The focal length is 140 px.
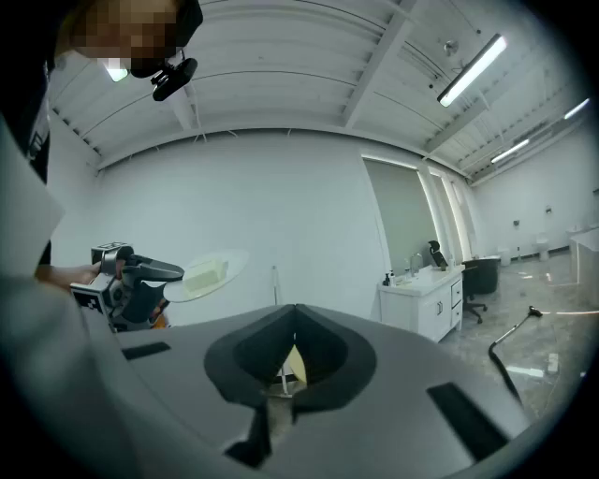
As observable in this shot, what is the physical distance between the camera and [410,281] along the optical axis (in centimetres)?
124.9

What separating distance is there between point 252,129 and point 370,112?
1.57m

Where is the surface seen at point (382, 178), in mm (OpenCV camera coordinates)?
(1275, -901, 1868)

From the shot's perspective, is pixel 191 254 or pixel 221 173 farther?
pixel 221 173

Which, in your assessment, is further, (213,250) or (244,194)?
(244,194)

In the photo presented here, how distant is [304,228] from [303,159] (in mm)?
837

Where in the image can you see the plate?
[235,260]

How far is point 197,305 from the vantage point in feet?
3.38

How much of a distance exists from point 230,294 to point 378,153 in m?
2.60

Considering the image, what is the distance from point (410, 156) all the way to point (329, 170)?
1848mm

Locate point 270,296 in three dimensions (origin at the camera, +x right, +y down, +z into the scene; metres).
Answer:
(-0.238, 0.499, 1.148)

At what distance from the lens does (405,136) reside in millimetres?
1690

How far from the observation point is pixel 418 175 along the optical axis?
82.53 inches

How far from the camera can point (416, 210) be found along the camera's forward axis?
6.110 ft

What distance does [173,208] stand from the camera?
45.97 inches

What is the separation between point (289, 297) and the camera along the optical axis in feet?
3.84

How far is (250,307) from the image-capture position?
1.10m
